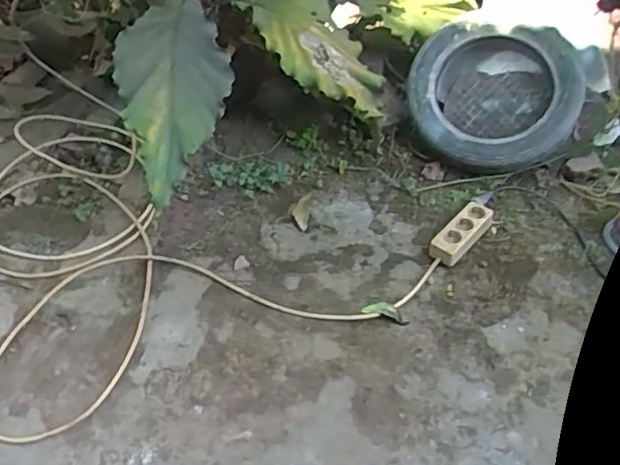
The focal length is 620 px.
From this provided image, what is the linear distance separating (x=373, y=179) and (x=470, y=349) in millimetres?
438

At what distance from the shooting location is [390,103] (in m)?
1.38

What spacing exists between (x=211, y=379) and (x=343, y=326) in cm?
25.9

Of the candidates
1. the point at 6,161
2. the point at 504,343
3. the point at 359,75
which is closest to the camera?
the point at 504,343

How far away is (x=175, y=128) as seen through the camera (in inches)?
43.77

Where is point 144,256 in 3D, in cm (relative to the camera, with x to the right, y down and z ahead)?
(-33.9, 5.0, 128.2)

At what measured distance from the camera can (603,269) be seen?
1.19 m

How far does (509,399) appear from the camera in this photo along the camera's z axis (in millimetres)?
1057

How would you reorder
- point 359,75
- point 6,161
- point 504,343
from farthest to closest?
point 6,161 → point 359,75 → point 504,343

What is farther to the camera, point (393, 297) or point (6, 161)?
point (6, 161)

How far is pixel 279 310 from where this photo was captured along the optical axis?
119.4 cm

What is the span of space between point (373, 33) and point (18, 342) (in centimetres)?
107.1

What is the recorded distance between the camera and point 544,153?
4.260 feet

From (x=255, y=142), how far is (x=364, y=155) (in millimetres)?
268

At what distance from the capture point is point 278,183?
4.475 feet

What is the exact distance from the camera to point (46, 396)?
1142 mm

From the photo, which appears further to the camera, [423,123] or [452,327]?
[423,123]

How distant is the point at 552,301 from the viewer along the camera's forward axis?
1161 mm

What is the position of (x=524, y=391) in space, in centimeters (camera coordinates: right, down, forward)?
(36.5, 27.0, 106.3)

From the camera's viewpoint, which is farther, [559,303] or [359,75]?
[359,75]

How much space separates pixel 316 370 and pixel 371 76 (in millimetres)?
609

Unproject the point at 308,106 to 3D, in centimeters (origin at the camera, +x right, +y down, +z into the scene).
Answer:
(-0.3, -30.9, 153.0)

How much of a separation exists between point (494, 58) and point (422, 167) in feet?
0.97
